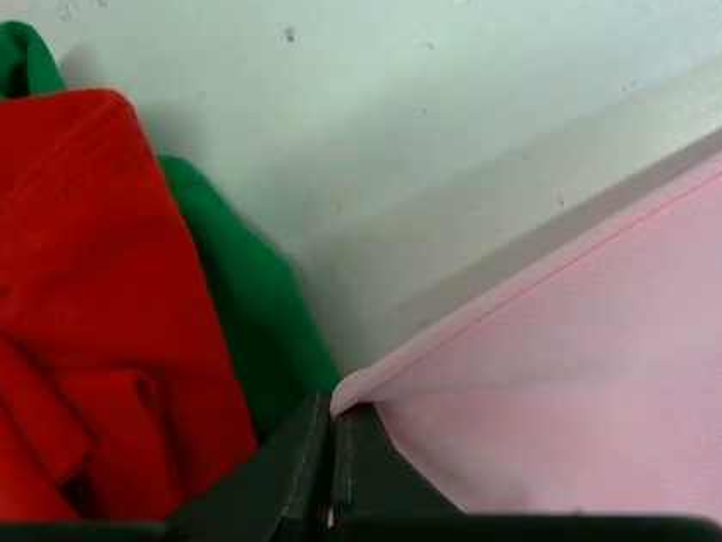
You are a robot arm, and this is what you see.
The spot at (67,179) is how far from the camera? Round it. -> Somewhere near 5 in.
Which one is closer up, the spot at (205,401) or the green t-shirt near (236,283)? -> Looks like the spot at (205,401).
I'm trying to figure out if the spot at (279,71) or the spot at (315,448) is closer to the camera. Which? -> It's the spot at (315,448).
Quick one: depth of the spot at (568,181)? Round it. -> Depth: 6 in.
Please tell me the depth of the spot at (143,291) as seen from the camera. Round it. -> Looks like 6 in.
